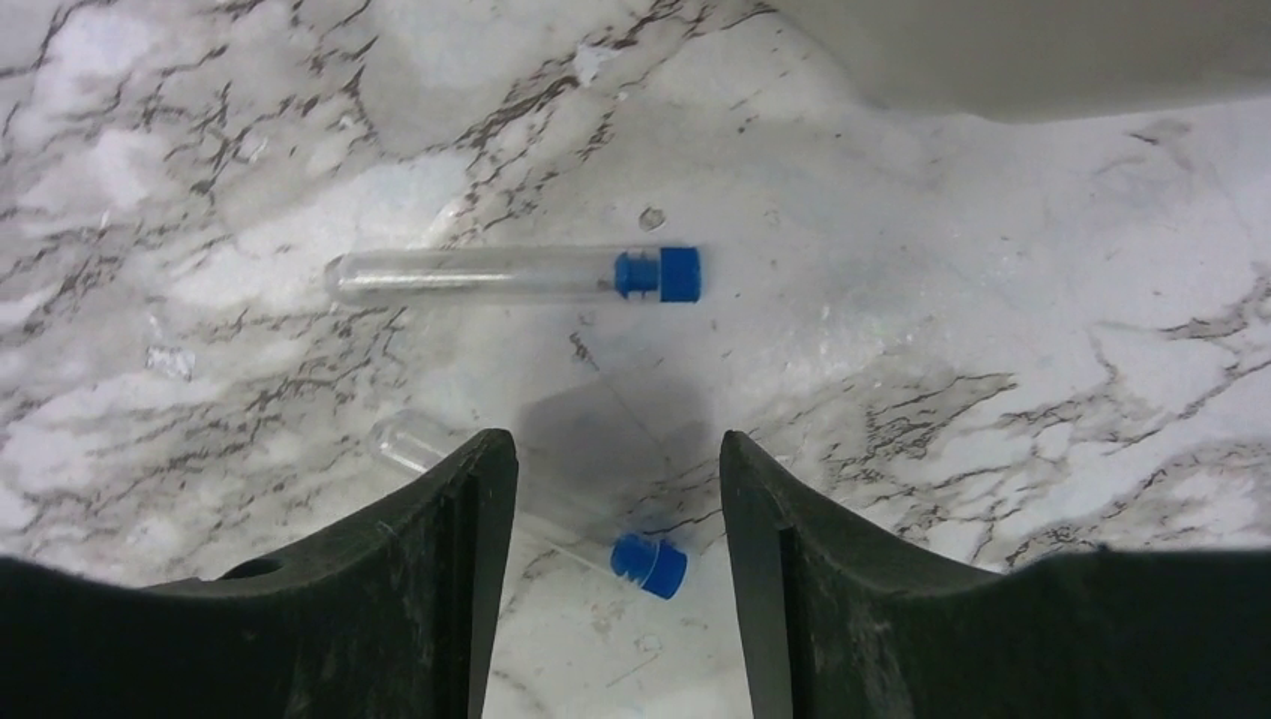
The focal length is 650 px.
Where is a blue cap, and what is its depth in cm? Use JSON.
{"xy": [646, 560], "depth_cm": 16.1}
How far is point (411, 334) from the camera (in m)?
0.16
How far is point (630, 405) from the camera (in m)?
0.16
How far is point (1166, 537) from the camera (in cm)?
17.7
